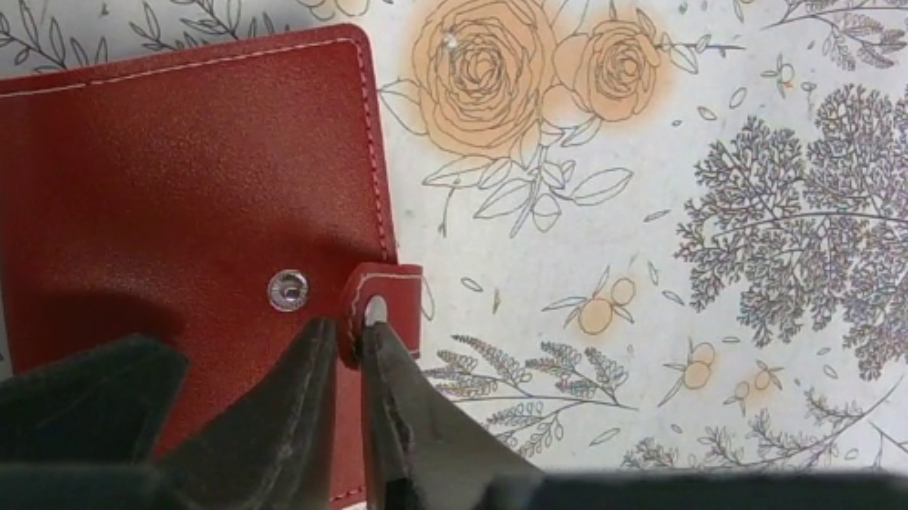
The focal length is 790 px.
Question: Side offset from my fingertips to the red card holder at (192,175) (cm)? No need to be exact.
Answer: 3 to the left

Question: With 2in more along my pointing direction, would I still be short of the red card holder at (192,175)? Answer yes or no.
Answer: no

